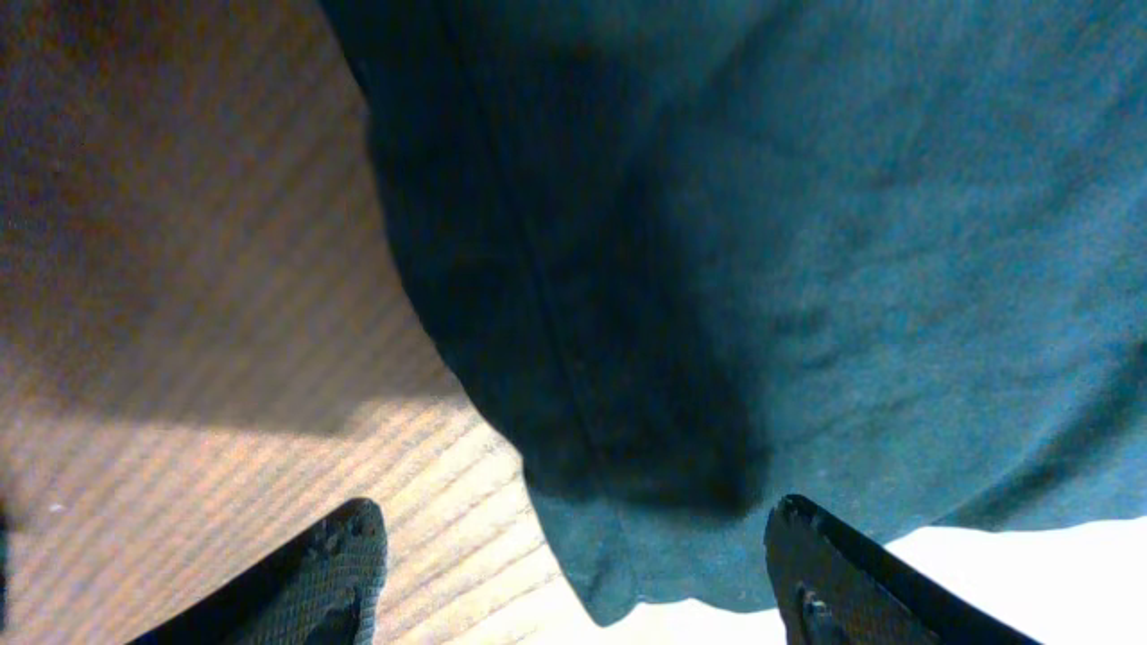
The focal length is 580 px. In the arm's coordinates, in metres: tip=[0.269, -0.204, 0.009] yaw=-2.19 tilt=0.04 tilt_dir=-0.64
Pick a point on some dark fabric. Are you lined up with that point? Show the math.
Dark fabric: pixel (766, 215)
Spot straight below the gripper: (575, 466)
Gap right in the picture ≈ 0.030 m
Gap up in the picture ≈ 0.048 m
Picture right, in the arm's axes = (cos(yaw), sin(yaw)) = (cos(-2.19), sin(-2.19)) = (-0.580, -0.814)
Picture up, in the arm's axes = (-sin(yaw), cos(yaw)) = (0.814, -0.580)
Move = gap right × picture right + gap up × picture up = 0.030 × (-0.580, -0.814) + 0.048 × (0.814, -0.580) = (0.022, -0.052) m
Goal = tip + move = (0.269, -0.204) + (0.022, -0.052) = (0.291, -0.256) m
Distance to move = √(0.022² + (-0.052)²) = 0.056 m
Lined up (within 0.02 m)? 0.056 ≥ 0.02, so no
